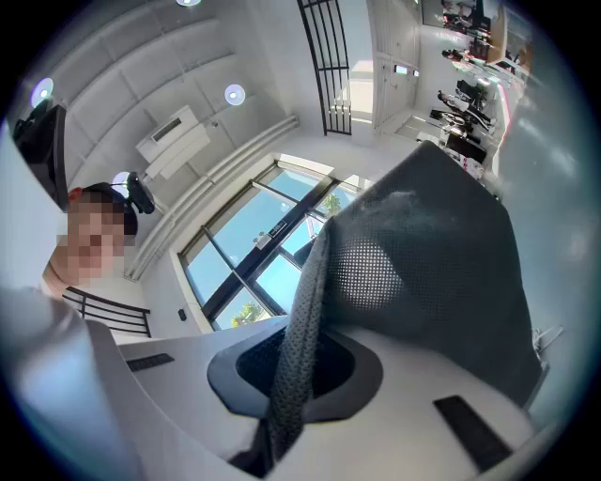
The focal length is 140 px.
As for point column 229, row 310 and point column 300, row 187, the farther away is point column 300, row 187.
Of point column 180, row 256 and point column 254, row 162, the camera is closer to point column 180, row 256.
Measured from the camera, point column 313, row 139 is 10.5 feet away.
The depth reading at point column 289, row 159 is 10.2 feet.
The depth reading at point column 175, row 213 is 8.2 feet.
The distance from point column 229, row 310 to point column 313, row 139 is 13.8 feet.
